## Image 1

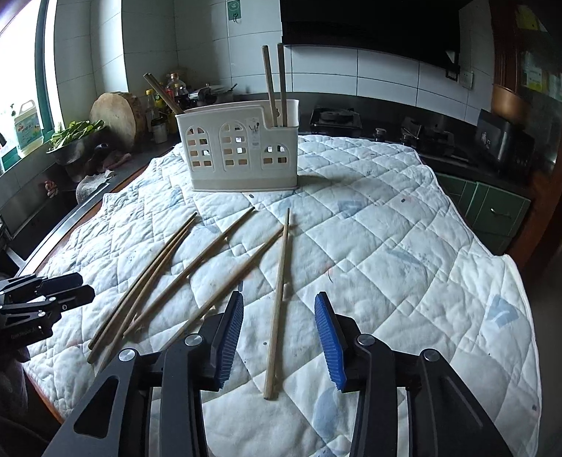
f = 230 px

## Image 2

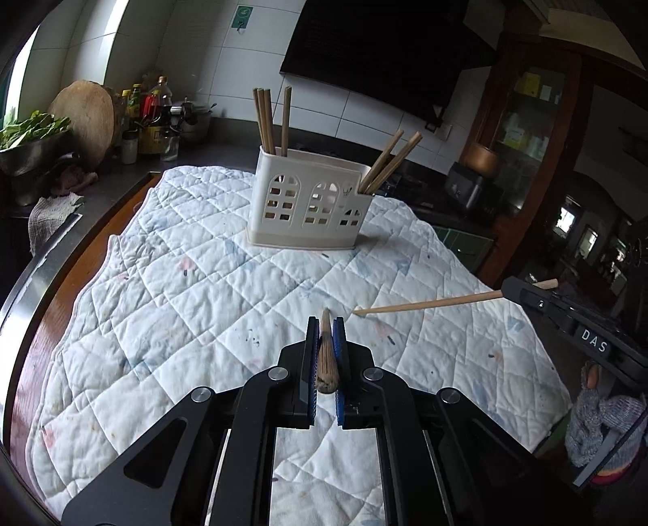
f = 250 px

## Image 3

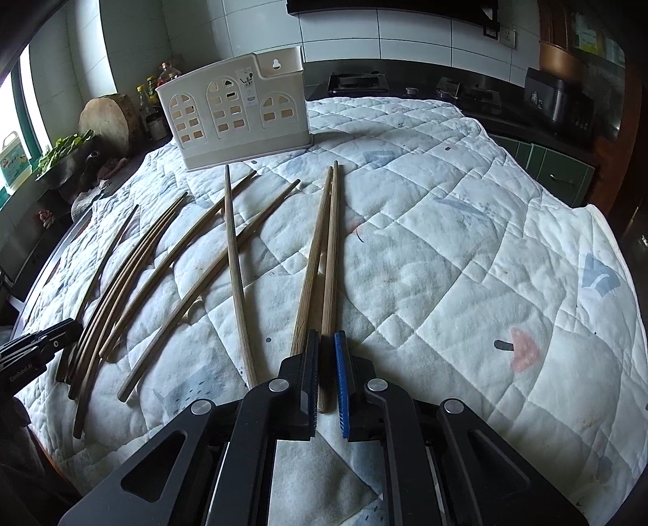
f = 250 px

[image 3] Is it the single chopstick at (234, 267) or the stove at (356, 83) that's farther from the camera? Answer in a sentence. My answer is the stove.
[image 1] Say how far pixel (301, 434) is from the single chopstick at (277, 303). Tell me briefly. About 4.8 in apart.
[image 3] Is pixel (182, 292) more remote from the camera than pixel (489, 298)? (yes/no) yes
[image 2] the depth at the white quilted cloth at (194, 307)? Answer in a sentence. It's roughly 9.9 in from the lens.
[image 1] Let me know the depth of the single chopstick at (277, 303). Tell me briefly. Somewhere near 8.1 in.
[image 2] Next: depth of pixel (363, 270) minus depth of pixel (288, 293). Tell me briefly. by 3.7 in
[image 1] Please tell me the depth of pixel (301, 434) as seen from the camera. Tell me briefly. About 4.4 in.
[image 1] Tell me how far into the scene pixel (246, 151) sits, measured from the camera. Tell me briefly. Somewhere near 13.5 in.
